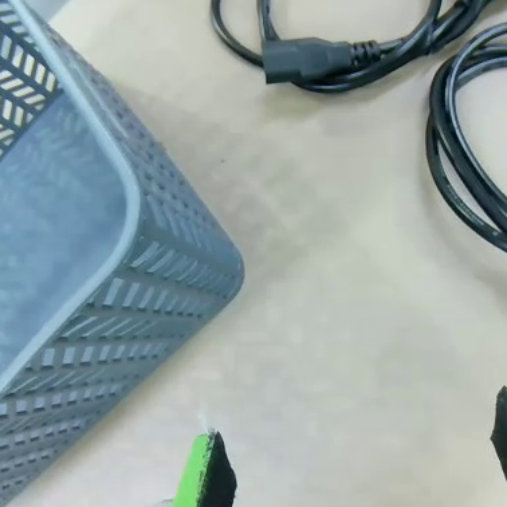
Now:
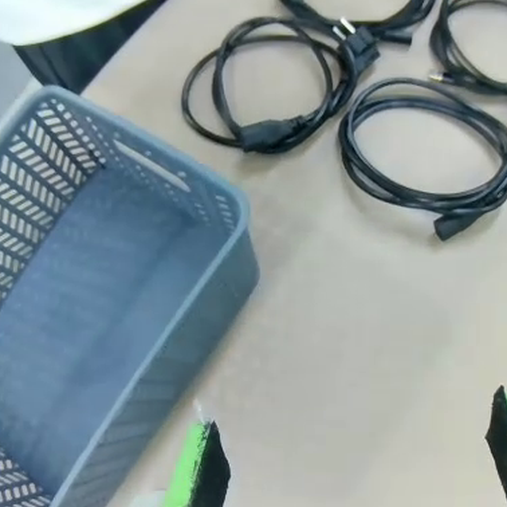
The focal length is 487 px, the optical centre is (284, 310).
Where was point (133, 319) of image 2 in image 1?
[68, 296]
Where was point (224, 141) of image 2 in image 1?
[251, 57]
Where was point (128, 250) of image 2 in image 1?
[84, 196]
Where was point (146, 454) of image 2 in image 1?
[50, 471]
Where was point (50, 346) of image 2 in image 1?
out of view
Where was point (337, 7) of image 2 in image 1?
out of view
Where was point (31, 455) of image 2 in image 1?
out of view
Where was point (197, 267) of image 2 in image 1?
[160, 247]
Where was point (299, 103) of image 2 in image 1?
[384, 21]
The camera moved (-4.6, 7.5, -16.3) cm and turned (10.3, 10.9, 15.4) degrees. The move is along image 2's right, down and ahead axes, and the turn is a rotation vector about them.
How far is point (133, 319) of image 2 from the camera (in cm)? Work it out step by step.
In image 1: (68, 296)
Lens distortion: too large to triangulate
Estimated depth ≈ 41.3 cm
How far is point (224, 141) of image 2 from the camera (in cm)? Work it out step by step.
In image 1: (251, 57)
Lens distortion: too large to triangulate
Estimated depth ≈ 43.5 cm
